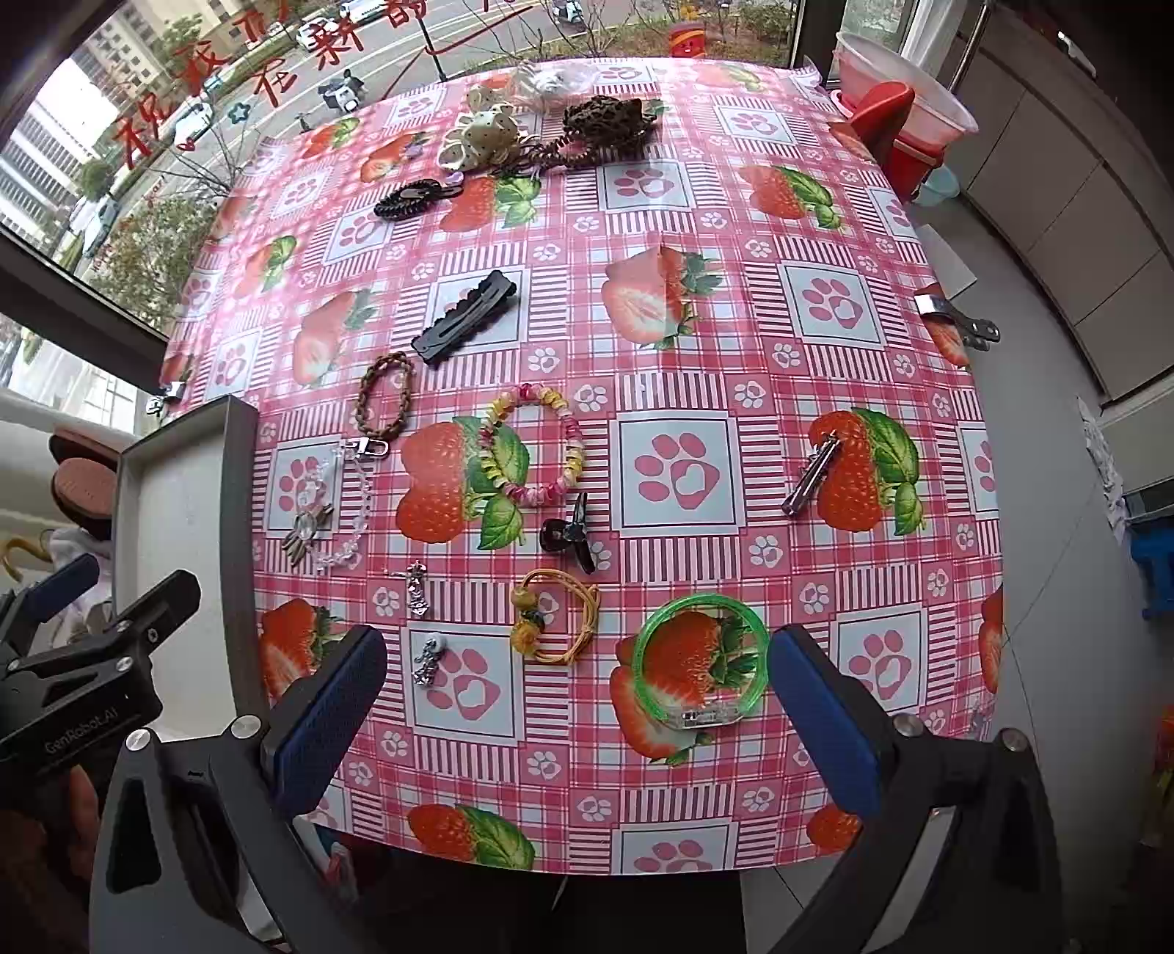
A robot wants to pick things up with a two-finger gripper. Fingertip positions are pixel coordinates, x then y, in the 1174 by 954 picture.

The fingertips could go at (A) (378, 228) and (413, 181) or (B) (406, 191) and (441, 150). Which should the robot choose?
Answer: A

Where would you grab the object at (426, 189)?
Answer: [[369, 220], [448, 181]]

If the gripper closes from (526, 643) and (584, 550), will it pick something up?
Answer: No

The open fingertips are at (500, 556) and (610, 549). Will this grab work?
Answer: No

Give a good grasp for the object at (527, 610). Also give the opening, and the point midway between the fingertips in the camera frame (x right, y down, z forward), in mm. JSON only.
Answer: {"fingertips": [[489, 605], [617, 620]], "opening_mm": 72, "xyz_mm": [-13, 63, 244]}

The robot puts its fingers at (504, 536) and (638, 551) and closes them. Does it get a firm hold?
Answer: Yes

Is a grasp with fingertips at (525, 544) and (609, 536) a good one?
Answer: Yes

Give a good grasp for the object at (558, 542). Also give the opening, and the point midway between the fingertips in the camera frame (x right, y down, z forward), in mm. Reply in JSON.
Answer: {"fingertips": [[524, 539], [607, 531]], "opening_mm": 47, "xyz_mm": [-6, 19, 250]}

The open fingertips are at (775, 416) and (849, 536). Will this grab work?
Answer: No

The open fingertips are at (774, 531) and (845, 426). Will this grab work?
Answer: Yes

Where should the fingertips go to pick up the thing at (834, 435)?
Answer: [[773, 530], [841, 422]]

